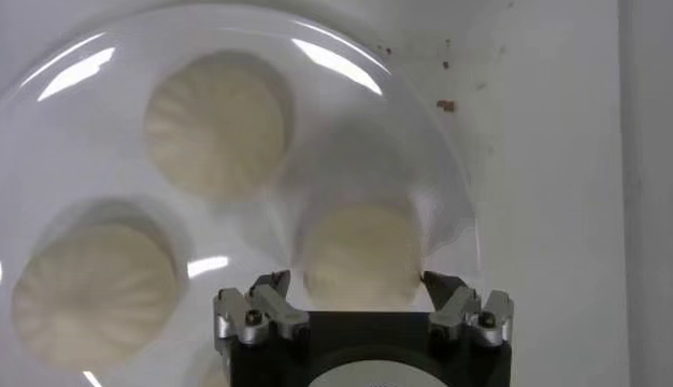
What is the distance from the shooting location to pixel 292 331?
145 millimetres

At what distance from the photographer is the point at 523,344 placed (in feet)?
0.884

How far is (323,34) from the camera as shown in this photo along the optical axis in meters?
0.219

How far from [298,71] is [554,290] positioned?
0.833ft

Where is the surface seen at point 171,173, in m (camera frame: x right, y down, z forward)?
(-0.102, -0.012, 0.218)

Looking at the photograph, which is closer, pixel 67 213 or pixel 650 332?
pixel 67 213

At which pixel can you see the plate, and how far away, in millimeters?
[348,114], 235 millimeters

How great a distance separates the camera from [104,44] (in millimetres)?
201

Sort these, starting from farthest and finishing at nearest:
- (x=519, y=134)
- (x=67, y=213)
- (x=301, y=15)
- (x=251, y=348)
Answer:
(x=519, y=134), (x=301, y=15), (x=67, y=213), (x=251, y=348)

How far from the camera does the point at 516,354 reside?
268mm

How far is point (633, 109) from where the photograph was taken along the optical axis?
0.277 m

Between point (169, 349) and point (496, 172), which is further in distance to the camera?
point (496, 172)

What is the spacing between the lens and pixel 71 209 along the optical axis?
0.213 m

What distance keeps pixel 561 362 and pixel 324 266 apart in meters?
0.208

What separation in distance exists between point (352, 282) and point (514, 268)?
128mm

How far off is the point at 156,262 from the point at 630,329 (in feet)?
1.199

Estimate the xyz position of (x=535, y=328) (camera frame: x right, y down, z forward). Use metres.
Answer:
(0.156, 0.106, 0.271)

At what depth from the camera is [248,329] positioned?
14.1 centimetres
